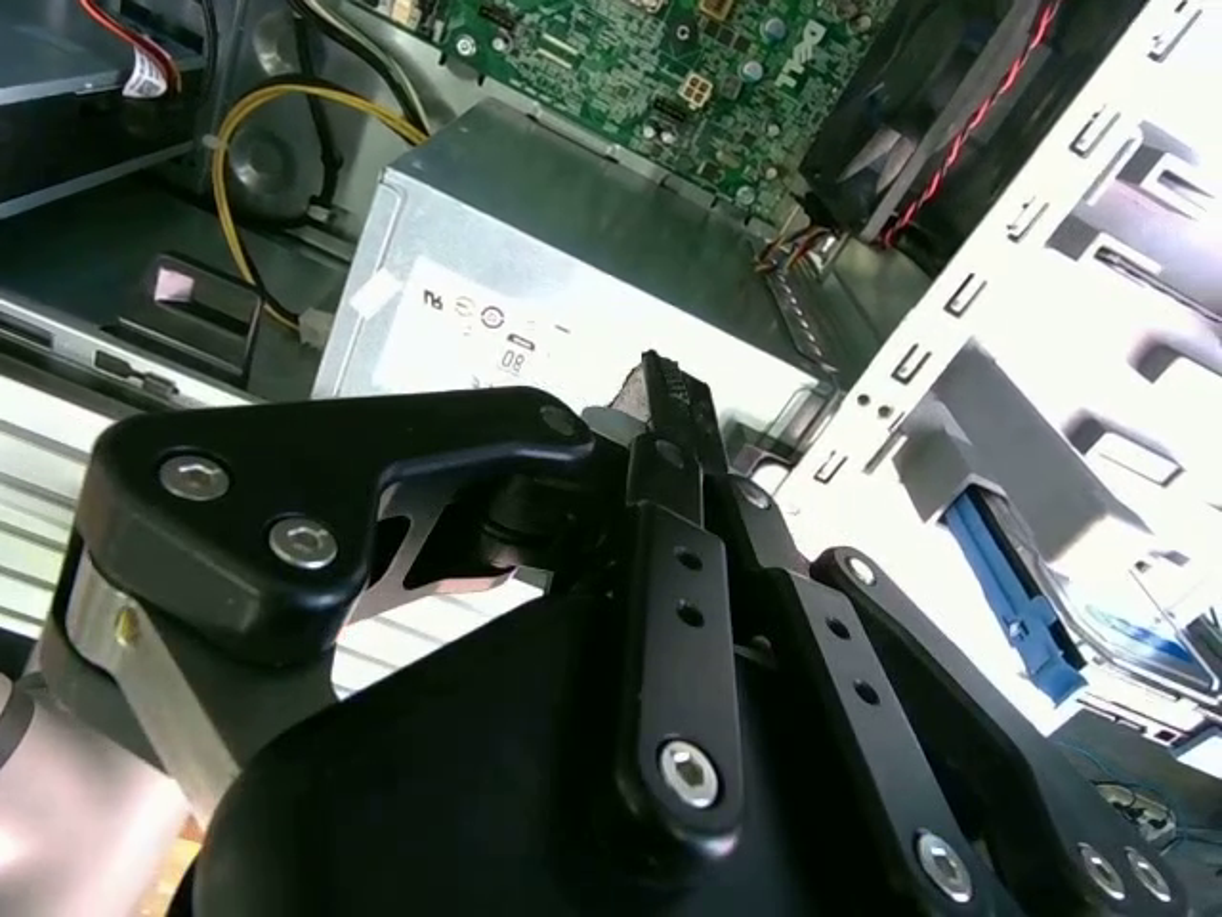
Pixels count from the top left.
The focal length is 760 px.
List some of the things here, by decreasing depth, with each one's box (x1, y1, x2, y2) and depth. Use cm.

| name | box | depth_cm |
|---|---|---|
| green circuit board | [382, 0, 899, 222] | 30.5 |
| yellow cable | [212, 84, 428, 331] | 28.2 |
| red and black cable | [78, 0, 181, 92] | 26.4 |
| silver power supply unit | [313, 101, 836, 432] | 20.5 |
| black cooling fan | [804, 0, 1041, 239] | 20.4 |

